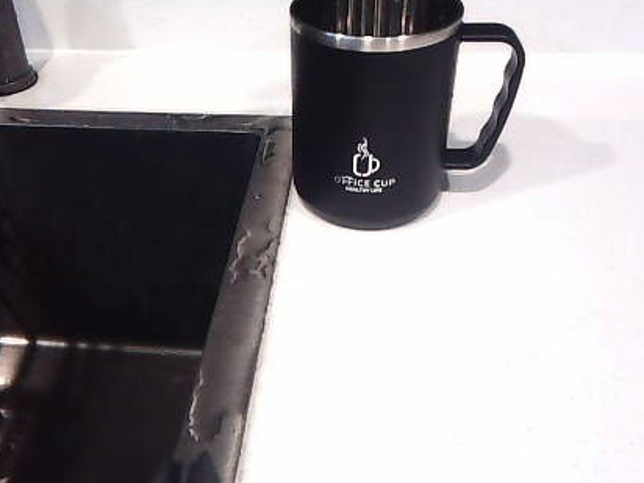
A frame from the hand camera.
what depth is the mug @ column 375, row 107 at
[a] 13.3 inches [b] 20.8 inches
a
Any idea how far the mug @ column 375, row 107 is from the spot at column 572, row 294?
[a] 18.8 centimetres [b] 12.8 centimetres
b
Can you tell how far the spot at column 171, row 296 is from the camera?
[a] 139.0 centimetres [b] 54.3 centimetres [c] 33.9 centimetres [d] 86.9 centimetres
b
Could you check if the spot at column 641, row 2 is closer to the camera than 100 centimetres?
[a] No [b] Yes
b
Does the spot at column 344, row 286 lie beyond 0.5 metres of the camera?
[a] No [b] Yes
a
